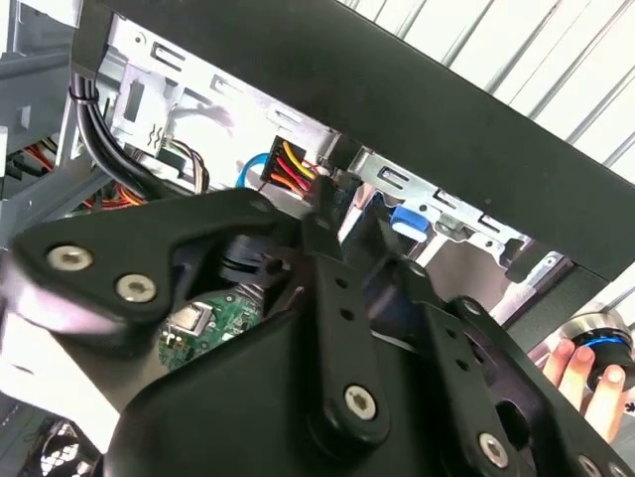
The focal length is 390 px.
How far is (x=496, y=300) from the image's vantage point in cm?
18.3

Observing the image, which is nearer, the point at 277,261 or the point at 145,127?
the point at 277,261

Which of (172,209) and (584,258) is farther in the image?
(584,258)

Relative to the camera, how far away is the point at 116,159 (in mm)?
209

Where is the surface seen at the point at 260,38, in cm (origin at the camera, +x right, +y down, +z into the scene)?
(-1.8, -6.4, 12.6)

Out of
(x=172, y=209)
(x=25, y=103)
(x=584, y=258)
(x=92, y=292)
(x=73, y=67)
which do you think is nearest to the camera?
(x=92, y=292)

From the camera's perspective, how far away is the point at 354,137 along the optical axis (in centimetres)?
13.9

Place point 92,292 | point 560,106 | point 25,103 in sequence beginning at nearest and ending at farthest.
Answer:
point 92,292, point 25,103, point 560,106

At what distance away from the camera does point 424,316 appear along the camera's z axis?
99 mm

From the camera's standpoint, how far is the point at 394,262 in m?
0.13

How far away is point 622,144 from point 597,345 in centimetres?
18.9

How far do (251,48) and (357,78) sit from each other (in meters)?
0.04

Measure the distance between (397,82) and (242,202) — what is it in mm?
65

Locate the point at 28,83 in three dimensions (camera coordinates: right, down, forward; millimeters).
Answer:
(-174, -92, 234)

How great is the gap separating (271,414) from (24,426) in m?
0.42

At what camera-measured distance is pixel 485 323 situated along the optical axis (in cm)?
11.5

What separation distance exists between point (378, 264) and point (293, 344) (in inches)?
2.37

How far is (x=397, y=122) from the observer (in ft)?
0.45

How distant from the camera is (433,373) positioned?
8.4 centimetres

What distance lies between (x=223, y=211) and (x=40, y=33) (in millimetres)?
212

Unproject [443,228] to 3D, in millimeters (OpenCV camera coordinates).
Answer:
(56, -4, 175)

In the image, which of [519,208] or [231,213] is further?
[519,208]

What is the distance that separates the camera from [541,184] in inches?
5.63
